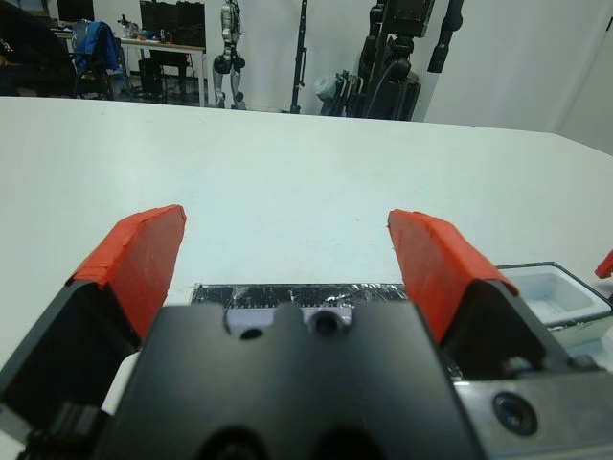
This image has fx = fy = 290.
What depth would a depth sensor at the camera report for point (292, 264) (inches)? Roughly 8.2 inches
Report the depth value at point (57, 221). Report lengths in inches. Roughly 8.7 inches
Next: point (562, 282) or point (575, 322), which is closer to the camera? Point (575, 322)
Check whether the distance from the camera to point (278, 270) is below 10 inches. (yes/no) Yes
If you stretched a string from point (278, 270) straight to point (575, 322), how long would it be (inches)? Roughly 6.6 inches
Point (188, 269) — depth (inches)? Roughly 7.6 inches
Need depth of point (530, 276) from the camera. Report lengths in inches. Roughly 7.0 inches
